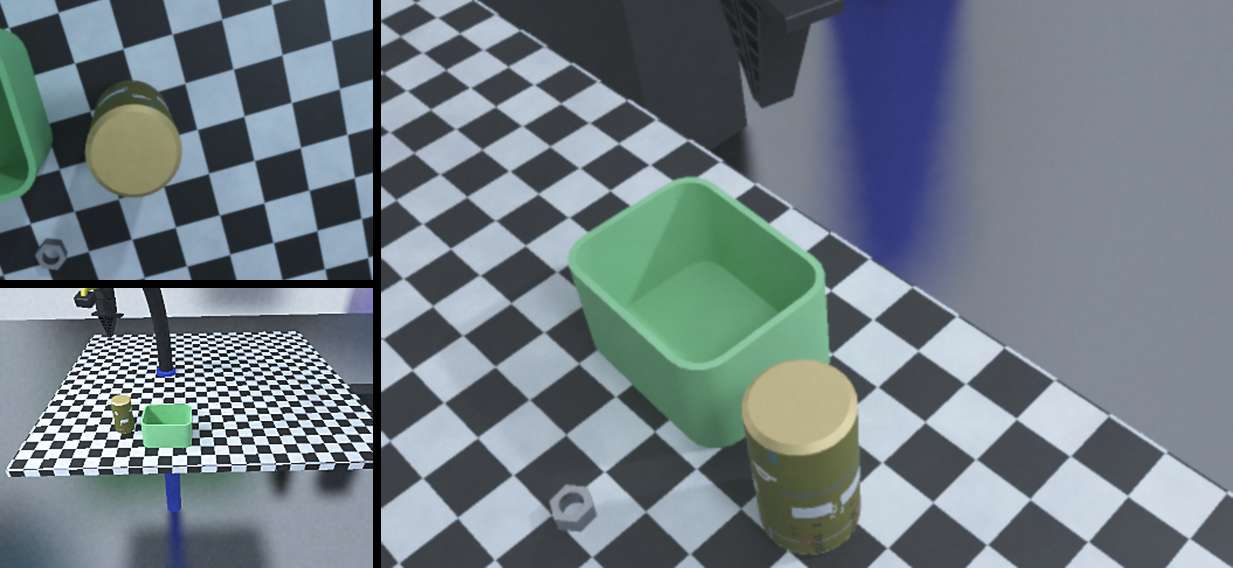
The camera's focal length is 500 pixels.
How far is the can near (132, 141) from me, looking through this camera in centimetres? 32.9
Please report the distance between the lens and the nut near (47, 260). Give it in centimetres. 46.8
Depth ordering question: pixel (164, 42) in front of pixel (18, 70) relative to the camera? No
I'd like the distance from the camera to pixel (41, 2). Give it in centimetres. 41.3
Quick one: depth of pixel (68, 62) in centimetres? 42.9
